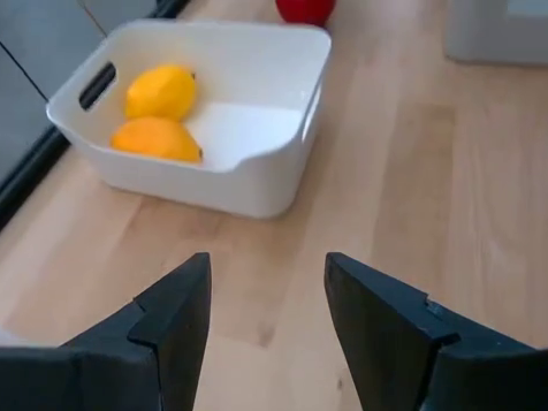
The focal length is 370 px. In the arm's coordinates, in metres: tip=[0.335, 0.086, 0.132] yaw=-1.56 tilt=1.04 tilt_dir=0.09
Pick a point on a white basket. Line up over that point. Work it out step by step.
White basket: pixel (208, 115)
Spot straight below the gripper: (286, 393)
Offset right in the image ≈ -0.053 m
Offset up in the image ≈ 0.249 m
Image right, in the arm's axes = (cos(yaw), sin(yaw)) = (cos(-1.56), sin(-1.56)) = (0.011, -1.000)
Image up, in the arm's axes = (-sin(yaw), cos(yaw)) = (1.000, 0.011)
Move = offset right × image right + offset up × image up = -0.053 × (0.011, -1.000) + 0.249 × (1.000, 0.011) = (0.248, 0.056) m
Target = tip + move = (0.335, 0.086) + (0.248, 0.056) = (0.583, 0.142) m
Length of the move = √(0.248² + 0.056²) = 0.254 m
Lined up before moving (within 0.02 m)? 0.254 ≥ 0.02, so no
